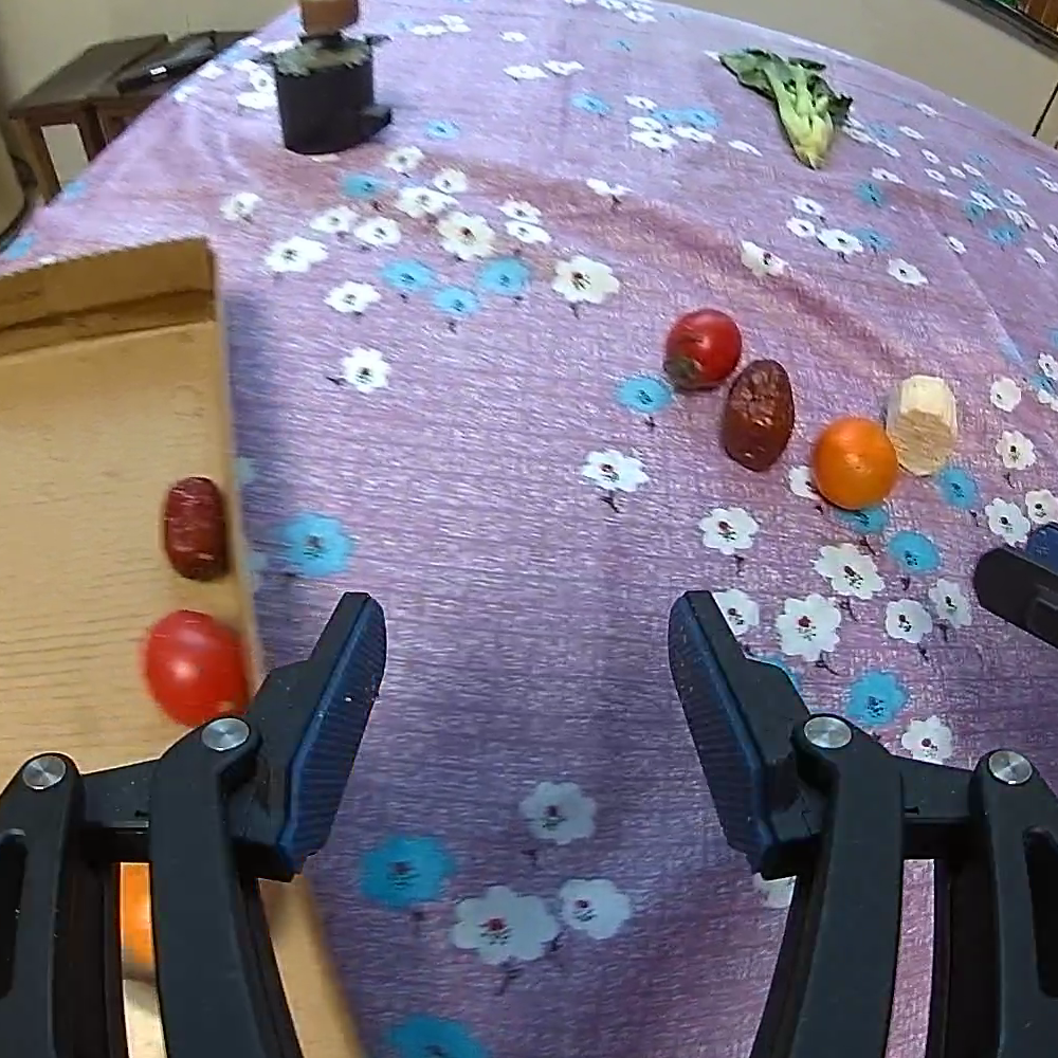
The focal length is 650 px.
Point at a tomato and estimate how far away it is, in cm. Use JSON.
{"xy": [701, 348], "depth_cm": 23.1}
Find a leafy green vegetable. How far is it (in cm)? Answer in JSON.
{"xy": [807, 109], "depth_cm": 38.7}
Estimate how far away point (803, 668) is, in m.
0.18
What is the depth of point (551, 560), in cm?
20.1
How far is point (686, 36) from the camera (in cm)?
50.3
